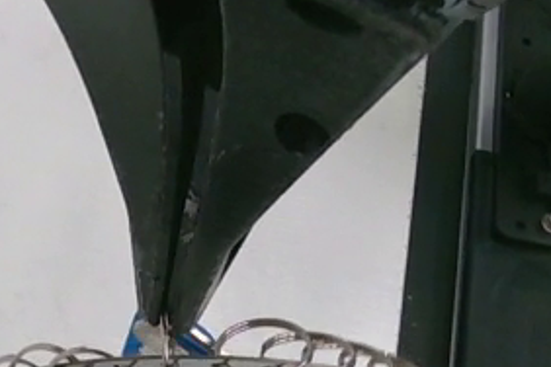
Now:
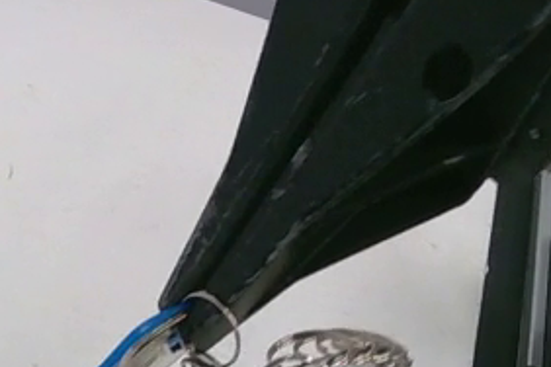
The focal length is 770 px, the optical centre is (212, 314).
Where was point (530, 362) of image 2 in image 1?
[479, 144]
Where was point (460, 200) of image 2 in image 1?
moved
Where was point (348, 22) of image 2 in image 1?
moved
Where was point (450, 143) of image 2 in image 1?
moved
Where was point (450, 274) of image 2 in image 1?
hidden
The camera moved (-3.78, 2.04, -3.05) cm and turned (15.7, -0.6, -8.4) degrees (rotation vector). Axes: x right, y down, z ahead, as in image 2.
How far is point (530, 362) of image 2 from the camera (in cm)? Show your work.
Same point in image 1: (479, 144)
Lens distortion: small
Corrected for the turn = (479, 144) rotated by (-15.7, 0.6, 8.4) degrees = (490, 398)
Parallax in x = 490 - 530 = -40 px
Pixels from centre = 490 - 212 = 278 px
Depth = (focal length · move right - pixels from centre · move ahead) / parallax = (770 · (-3.78) - 278 · (-3.05)) / (-40) = (-2910.6 - (-847.9)) / (-40) = -2062.7 / (-40) = 51.6 cm
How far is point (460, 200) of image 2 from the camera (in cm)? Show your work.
Same point in image 1: it moved, so can't triangulate
Depth ≈ 18.0 cm
